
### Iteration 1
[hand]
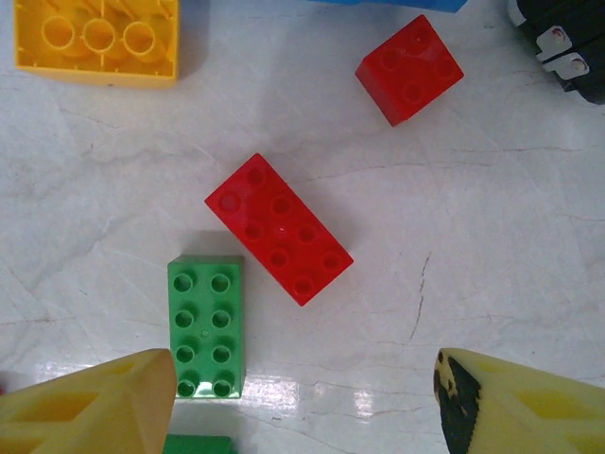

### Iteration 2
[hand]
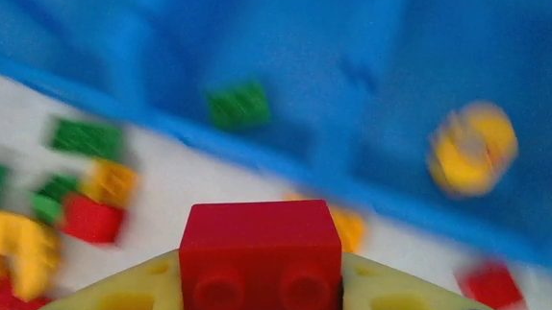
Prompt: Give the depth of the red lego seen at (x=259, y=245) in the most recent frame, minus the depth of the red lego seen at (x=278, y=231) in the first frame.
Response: -8.5 centimeters

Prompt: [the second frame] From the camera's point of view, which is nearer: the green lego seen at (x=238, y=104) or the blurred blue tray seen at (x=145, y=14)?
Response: The blurred blue tray

